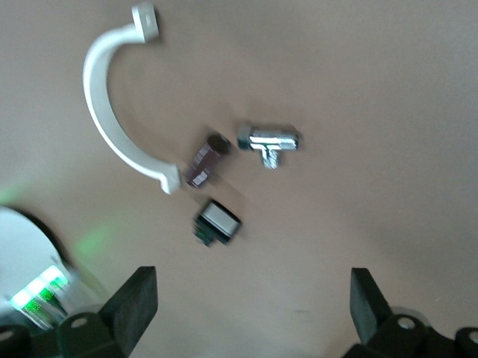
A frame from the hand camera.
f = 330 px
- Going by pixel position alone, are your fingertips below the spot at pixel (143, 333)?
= no
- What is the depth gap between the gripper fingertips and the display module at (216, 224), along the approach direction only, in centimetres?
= 21.6
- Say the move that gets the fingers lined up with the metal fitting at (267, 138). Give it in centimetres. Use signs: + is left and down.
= -0.3, -7.0
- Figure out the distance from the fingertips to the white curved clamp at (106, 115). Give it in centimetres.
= 30.2
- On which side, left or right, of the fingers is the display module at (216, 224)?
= left
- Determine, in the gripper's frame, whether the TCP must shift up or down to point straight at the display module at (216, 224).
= down
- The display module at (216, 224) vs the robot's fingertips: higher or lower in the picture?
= higher
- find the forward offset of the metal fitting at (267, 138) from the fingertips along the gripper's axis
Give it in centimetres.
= 15.8
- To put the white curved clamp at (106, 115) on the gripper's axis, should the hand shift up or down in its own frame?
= up
